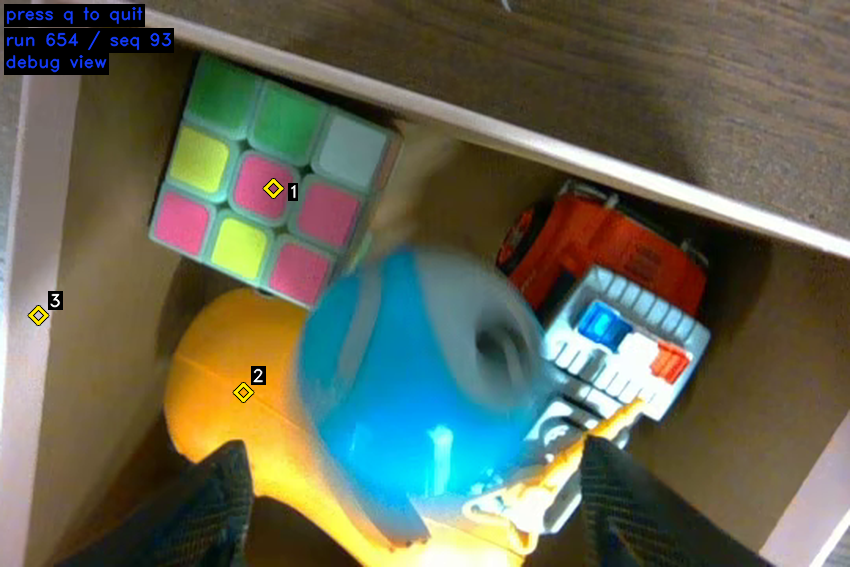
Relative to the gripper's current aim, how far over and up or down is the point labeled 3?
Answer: 8.8cm left and 1.3cm up.
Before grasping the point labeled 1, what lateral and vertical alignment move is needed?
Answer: The move is 3.6cm left and 3.6cm up.
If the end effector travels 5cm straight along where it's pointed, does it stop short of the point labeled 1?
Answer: yes
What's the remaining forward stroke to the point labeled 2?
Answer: The point labeled 2 is 5.7cm ahead.
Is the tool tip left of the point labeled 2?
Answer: no
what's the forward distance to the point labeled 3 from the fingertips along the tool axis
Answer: Approximately 3.5cm.
